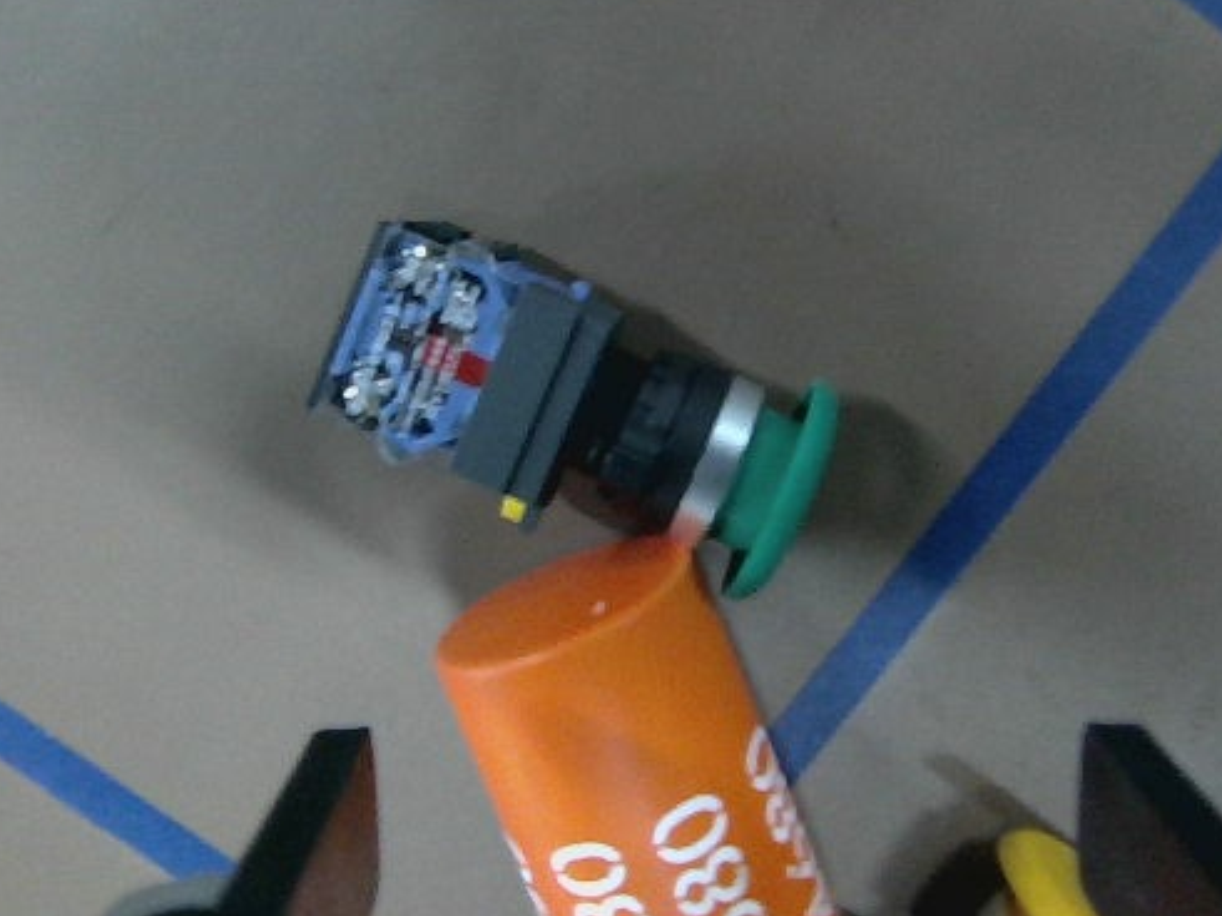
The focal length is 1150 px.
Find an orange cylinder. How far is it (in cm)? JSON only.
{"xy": [596, 683], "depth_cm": 16.9}
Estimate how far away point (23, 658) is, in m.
0.216
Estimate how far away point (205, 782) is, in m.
0.218
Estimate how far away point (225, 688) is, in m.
0.215
